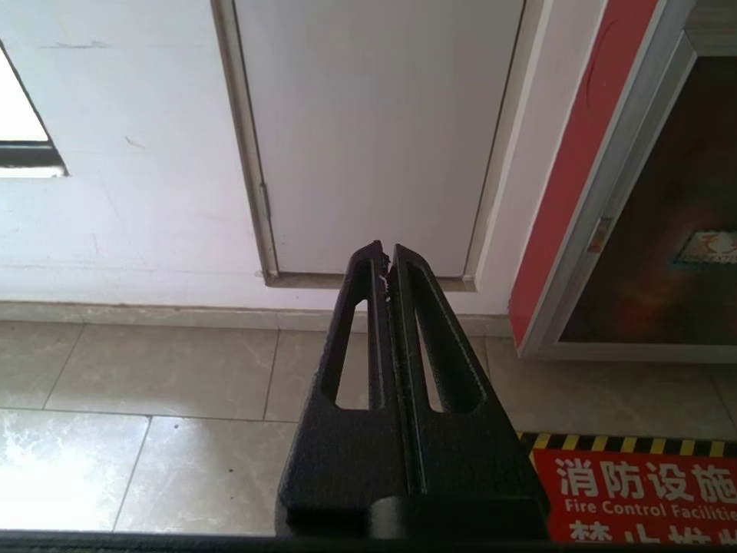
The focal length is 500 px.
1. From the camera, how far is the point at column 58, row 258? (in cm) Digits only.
128.2
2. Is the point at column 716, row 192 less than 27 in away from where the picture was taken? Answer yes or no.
no
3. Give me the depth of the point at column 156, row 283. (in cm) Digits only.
134.3
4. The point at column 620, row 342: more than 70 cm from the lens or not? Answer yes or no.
yes
